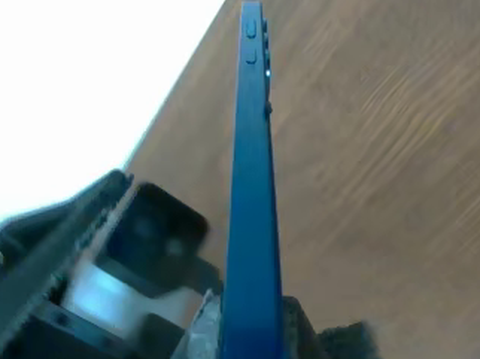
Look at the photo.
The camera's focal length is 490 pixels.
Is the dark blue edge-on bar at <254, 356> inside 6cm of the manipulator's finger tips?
Yes

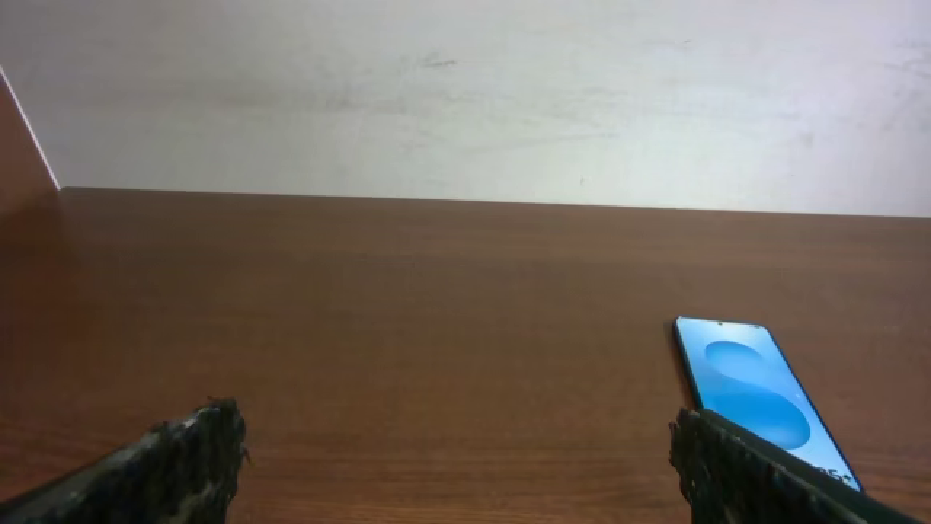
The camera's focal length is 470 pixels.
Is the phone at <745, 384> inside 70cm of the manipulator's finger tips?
Yes

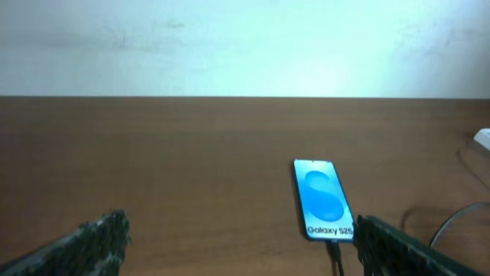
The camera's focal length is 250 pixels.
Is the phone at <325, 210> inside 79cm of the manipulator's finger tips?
Yes

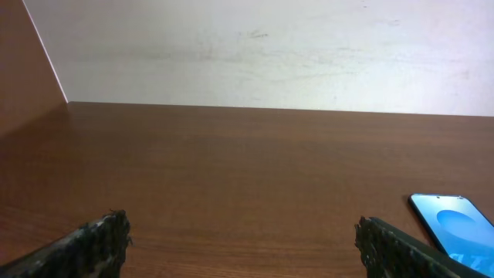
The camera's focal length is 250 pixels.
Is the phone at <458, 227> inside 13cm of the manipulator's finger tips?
No

